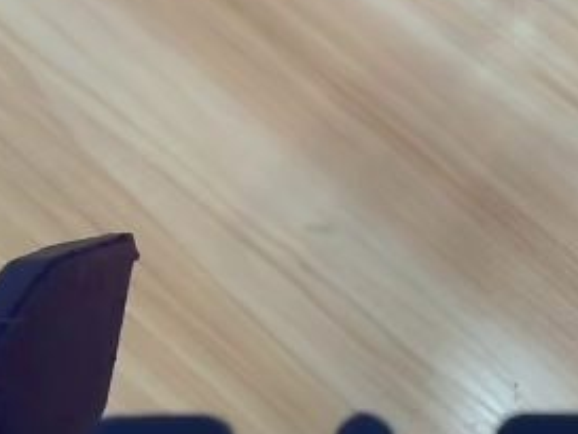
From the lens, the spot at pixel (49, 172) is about 33 cm away.
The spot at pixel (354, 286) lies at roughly 29 cm from the camera.
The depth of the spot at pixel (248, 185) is 31 cm.
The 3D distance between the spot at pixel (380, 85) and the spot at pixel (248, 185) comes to 8 cm.
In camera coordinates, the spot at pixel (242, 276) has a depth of 30 cm.
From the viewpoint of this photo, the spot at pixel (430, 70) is 30 cm away.
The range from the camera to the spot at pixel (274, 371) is 29 cm.
